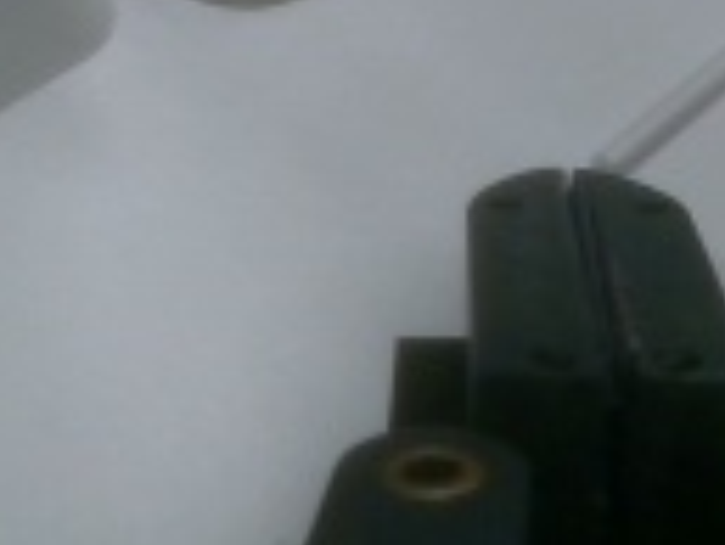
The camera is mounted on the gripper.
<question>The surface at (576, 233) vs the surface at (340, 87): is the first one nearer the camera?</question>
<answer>yes</answer>
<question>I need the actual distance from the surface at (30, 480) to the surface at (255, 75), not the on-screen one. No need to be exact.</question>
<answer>2 inches</answer>
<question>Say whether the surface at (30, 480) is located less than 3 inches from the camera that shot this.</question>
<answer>no</answer>
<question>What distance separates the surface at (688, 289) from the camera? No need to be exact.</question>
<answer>3 inches</answer>
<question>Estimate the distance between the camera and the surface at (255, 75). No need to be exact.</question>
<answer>5 inches</answer>
